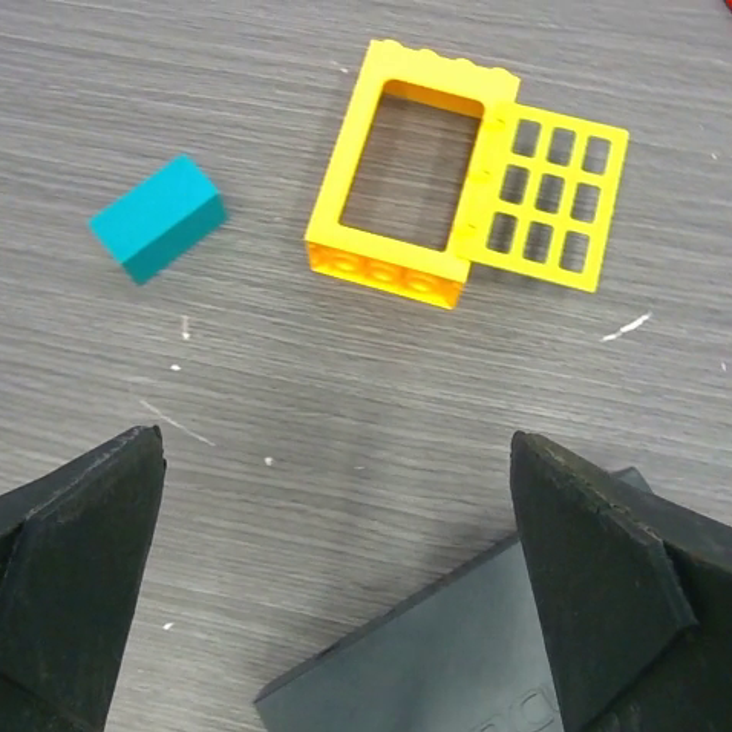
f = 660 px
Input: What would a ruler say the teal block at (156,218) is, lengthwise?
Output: 51 millimeters
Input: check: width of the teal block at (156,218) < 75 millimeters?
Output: yes
